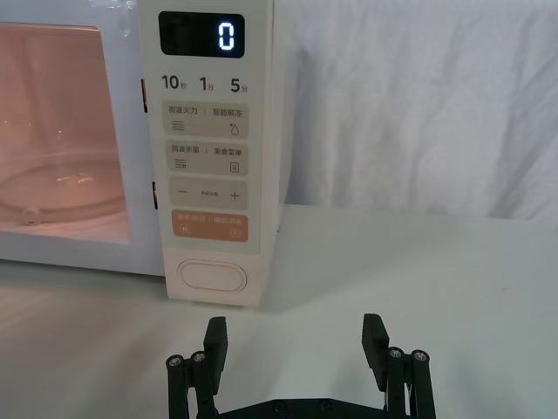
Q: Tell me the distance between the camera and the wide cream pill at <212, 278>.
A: Somewhere near 28.1 cm.
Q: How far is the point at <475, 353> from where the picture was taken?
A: The camera is 27.6 cm from the point at <475, 353>.
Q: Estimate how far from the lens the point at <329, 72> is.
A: 52.1 cm or so.
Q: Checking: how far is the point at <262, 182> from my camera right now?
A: 24.3 cm.
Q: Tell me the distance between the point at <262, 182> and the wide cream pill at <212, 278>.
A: Roughly 9.4 cm in a straight line.
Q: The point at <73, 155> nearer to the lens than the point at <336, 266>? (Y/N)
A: N.
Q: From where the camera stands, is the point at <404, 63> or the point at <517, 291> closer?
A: The point at <517, 291> sits closer.
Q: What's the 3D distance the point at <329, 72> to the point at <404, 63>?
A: It's about 11.0 cm.
